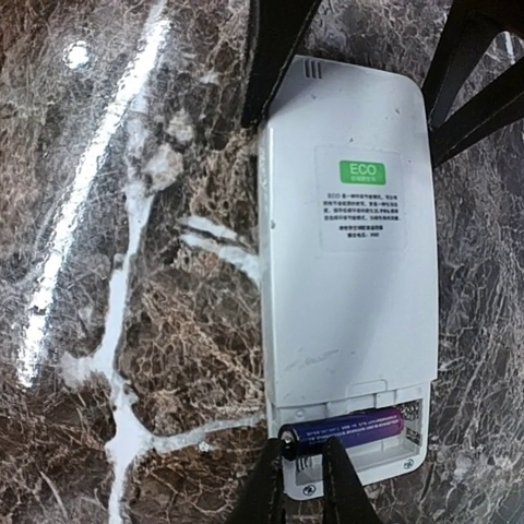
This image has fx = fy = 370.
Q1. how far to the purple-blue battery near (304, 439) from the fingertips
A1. About 0.7 cm.

